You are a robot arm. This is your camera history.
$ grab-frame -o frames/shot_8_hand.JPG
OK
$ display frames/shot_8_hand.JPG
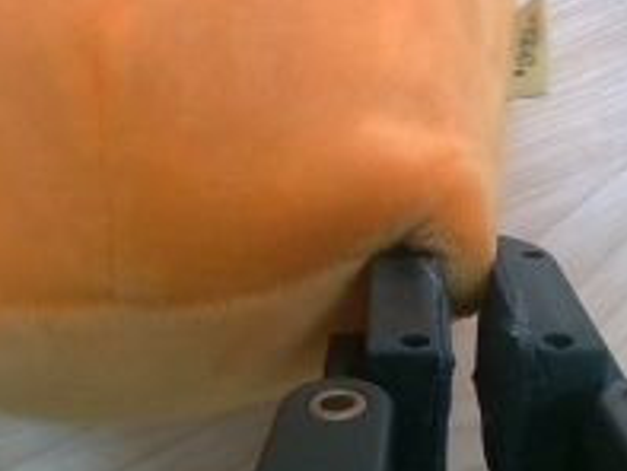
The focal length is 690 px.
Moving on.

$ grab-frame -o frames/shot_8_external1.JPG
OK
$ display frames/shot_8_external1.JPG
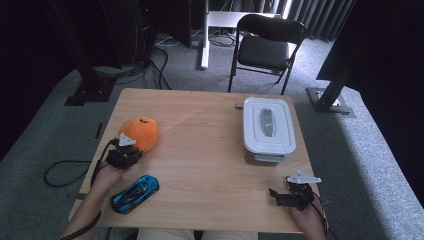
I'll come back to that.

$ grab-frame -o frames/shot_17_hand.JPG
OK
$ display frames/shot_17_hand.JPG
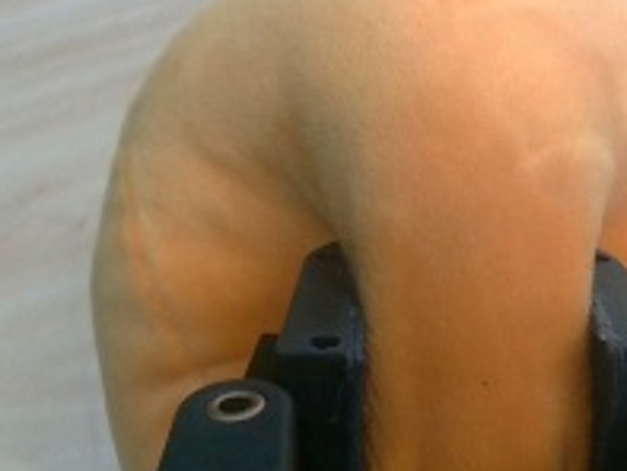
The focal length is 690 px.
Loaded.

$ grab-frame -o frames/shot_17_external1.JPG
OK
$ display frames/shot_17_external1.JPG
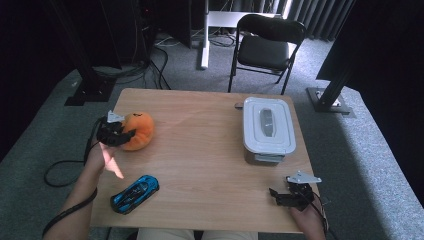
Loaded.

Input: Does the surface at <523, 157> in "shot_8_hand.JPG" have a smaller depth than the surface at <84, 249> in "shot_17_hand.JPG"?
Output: yep
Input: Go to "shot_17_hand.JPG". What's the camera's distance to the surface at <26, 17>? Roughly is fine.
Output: 306 mm
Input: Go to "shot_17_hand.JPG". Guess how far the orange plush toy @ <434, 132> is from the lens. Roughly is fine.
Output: 87 mm
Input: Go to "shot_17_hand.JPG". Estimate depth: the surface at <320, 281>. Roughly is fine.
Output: 96 mm
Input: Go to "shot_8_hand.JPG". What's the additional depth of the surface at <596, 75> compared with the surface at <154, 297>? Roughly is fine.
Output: 74 mm
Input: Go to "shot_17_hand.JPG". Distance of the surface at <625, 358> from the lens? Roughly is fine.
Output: 73 mm
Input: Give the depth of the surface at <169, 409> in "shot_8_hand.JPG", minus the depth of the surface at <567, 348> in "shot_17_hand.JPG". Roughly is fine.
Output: 36 mm
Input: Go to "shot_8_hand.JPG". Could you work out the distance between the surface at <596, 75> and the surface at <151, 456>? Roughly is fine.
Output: 140 mm
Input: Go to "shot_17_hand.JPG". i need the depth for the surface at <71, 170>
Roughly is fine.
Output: 256 mm
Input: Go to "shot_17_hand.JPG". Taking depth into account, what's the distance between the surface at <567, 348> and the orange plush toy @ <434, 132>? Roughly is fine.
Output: 32 mm
